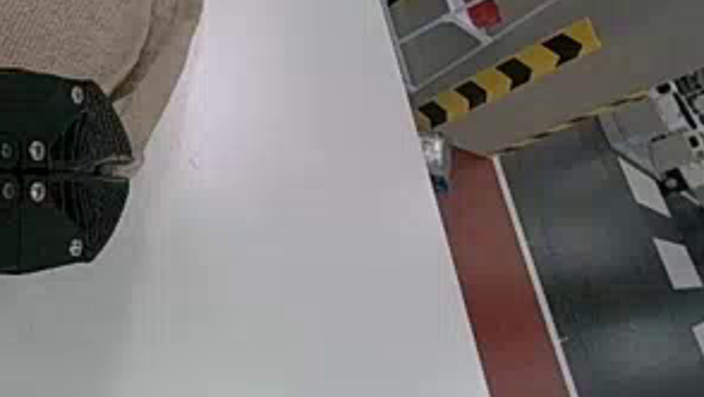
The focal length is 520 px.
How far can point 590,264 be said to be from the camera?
377.5cm

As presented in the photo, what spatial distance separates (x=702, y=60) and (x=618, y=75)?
0.37 meters

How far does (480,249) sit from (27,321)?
94.24 inches

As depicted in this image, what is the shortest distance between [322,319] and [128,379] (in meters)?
0.12

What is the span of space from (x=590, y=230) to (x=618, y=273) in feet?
1.56

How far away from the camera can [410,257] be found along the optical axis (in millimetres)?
410

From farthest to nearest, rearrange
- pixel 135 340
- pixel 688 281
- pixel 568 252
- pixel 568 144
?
pixel 688 281 > pixel 568 144 > pixel 568 252 > pixel 135 340

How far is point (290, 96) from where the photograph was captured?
1.202 feet

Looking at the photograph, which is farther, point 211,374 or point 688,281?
point 688,281

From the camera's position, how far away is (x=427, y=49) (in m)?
2.31

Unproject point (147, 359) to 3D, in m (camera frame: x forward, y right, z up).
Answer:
(0.223, -0.090, -0.071)

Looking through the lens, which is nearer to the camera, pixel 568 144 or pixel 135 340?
pixel 135 340

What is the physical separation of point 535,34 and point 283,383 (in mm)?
2016

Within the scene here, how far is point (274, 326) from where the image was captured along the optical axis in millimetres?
284

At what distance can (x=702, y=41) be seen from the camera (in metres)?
2.12

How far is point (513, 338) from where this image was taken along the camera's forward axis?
239.6 centimetres

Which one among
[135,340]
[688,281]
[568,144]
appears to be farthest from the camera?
[688,281]

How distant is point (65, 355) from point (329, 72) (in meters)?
0.29

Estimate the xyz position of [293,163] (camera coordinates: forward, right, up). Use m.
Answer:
(0.343, -0.040, 0.023)

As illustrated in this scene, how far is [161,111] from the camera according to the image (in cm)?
27.3

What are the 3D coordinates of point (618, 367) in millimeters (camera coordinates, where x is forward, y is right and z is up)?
(3433, 1634, -1038)

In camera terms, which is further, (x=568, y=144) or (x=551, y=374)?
(x=568, y=144)

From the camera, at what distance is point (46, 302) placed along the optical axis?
200 millimetres
